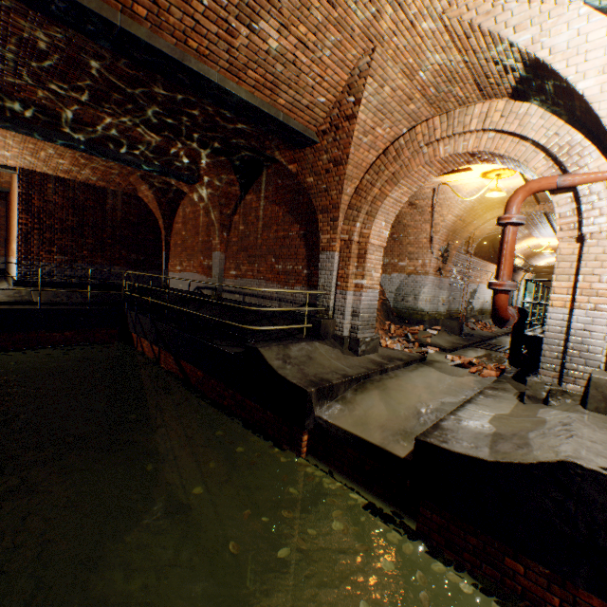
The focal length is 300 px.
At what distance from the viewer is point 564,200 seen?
432 cm

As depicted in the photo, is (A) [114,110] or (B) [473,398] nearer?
(B) [473,398]

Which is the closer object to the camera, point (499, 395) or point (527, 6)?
point (527, 6)

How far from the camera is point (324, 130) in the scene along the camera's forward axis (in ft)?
19.0

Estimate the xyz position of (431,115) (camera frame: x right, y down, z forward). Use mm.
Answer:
(2325, -3431, 5531)

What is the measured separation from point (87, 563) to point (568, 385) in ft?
32.4

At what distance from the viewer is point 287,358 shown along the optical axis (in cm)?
552

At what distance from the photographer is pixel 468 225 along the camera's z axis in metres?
11.0

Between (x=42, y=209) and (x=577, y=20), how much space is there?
1413 centimetres

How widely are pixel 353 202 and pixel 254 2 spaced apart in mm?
3774

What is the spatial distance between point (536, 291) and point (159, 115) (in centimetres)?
3332

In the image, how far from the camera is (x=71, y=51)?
15.2 feet

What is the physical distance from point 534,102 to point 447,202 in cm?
489

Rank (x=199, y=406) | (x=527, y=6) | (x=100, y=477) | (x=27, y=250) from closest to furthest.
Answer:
(x=527, y=6)
(x=199, y=406)
(x=100, y=477)
(x=27, y=250)

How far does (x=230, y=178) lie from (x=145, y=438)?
7.37 meters

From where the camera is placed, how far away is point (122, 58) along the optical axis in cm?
446

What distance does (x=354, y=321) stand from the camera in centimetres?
684

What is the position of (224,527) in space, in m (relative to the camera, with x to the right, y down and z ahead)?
(-1.64, 4.65, 6.29)

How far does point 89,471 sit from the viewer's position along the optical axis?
9.33 metres

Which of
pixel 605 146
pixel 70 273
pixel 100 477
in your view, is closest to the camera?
pixel 605 146

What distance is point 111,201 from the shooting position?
1205cm

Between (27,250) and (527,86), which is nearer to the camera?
(527,86)

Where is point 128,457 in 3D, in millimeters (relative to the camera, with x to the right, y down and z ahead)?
(-5522, 4864, 9578)
